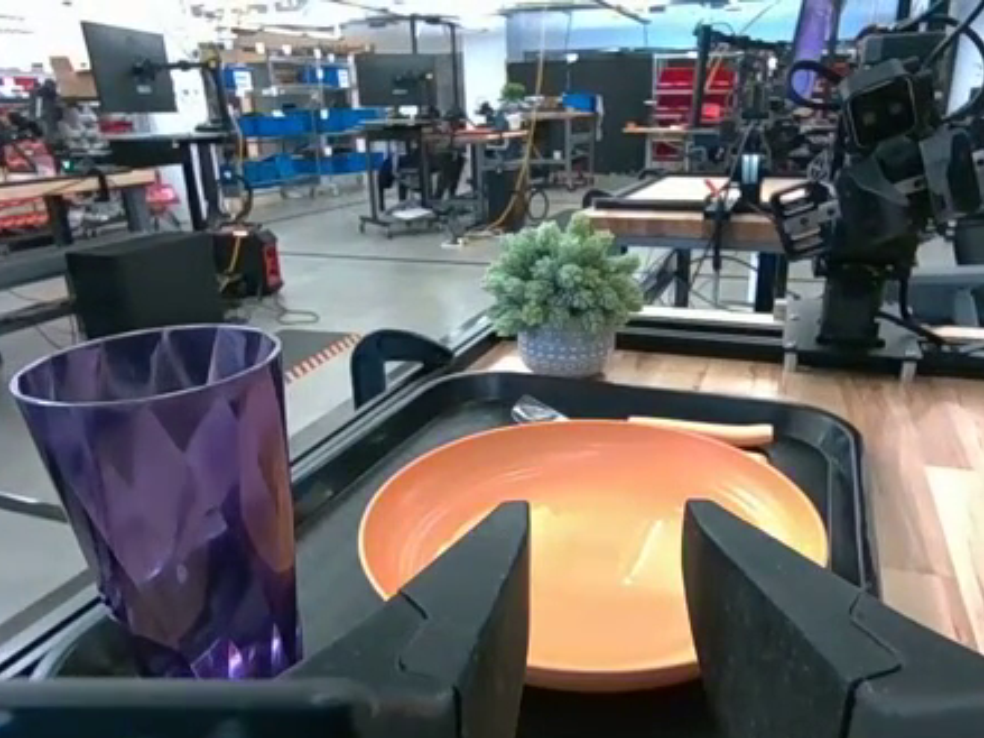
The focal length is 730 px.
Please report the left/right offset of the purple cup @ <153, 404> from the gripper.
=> 13.7 centimeters to the left
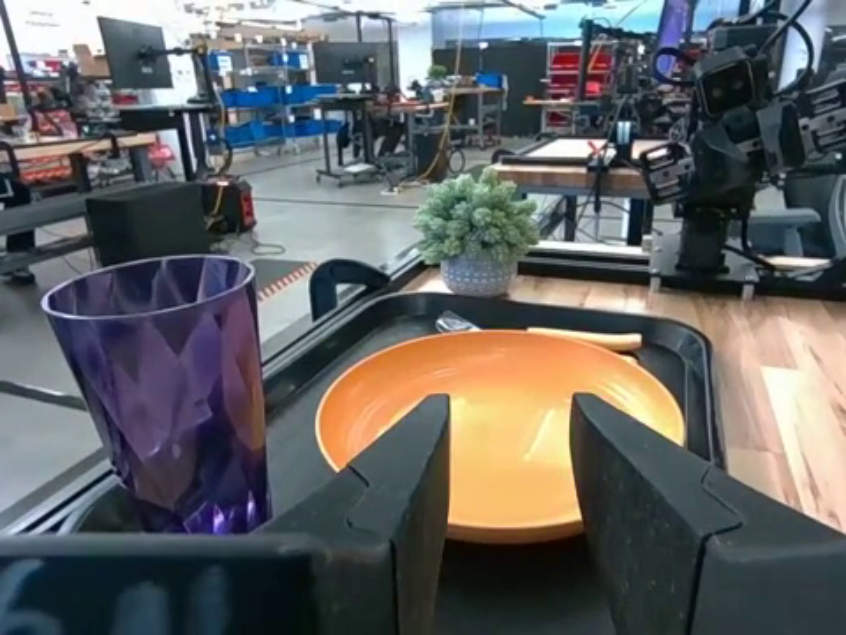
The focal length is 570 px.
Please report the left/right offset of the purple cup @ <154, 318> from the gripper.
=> 13.7 centimeters to the left
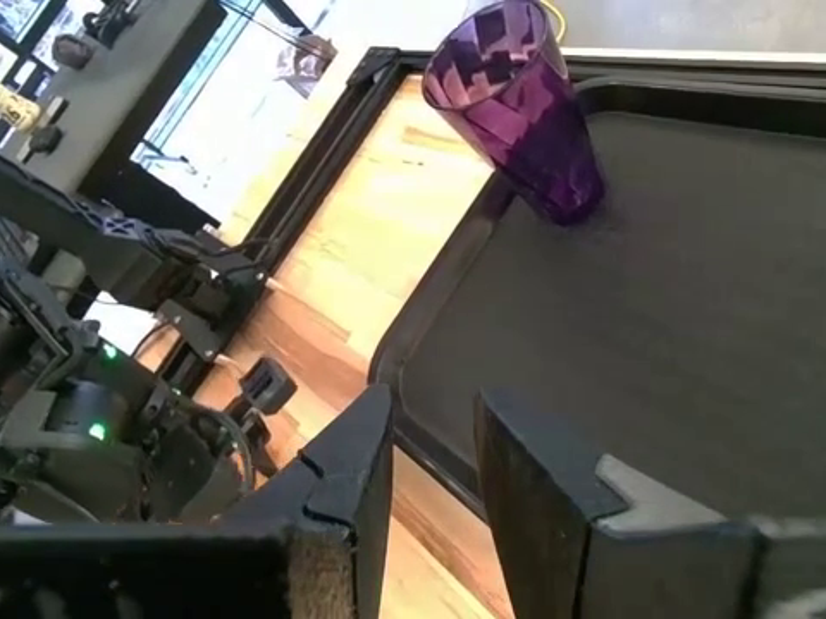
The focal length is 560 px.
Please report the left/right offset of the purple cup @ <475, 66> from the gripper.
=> 5.3 centimeters to the right
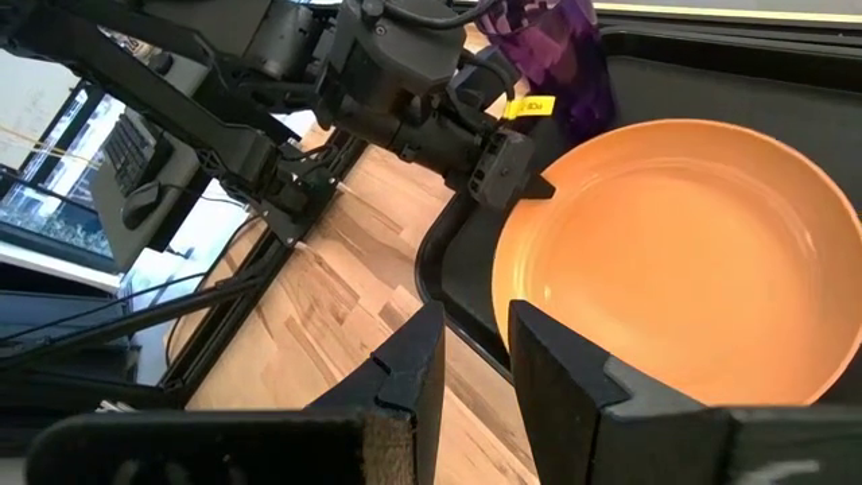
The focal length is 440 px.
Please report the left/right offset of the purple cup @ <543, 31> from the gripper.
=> 6.9 centimeters to the right
